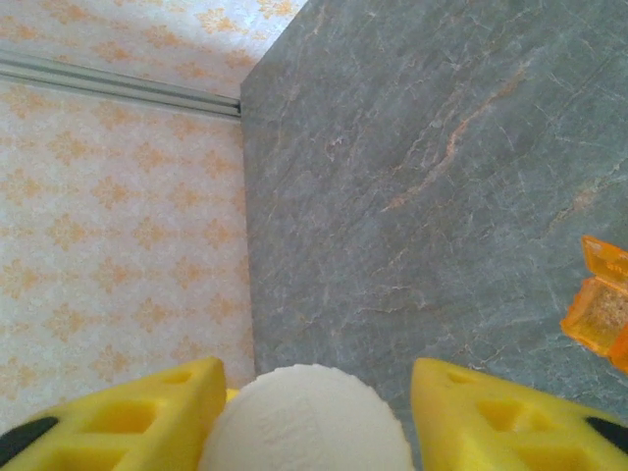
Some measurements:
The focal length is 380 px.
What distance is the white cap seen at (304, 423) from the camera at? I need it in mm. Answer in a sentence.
From where the picture was taken, the white cap seen at (304, 423) is about 74 mm away.

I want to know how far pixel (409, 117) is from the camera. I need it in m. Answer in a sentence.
In this image, the depth of pixel (409, 117) is roughly 0.364 m.

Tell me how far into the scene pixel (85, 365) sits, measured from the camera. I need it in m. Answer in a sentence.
Seen from the camera, pixel (85, 365) lies at a depth of 0.601 m.

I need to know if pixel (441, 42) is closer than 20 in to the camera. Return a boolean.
True

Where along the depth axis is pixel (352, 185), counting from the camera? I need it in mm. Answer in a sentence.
The distance between the lens and pixel (352, 185) is 437 mm.

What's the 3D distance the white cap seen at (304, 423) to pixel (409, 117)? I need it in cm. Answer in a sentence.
Going straight from the white cap seen at (304, 423) to pixel (409, 117) covers 33.7 cm.

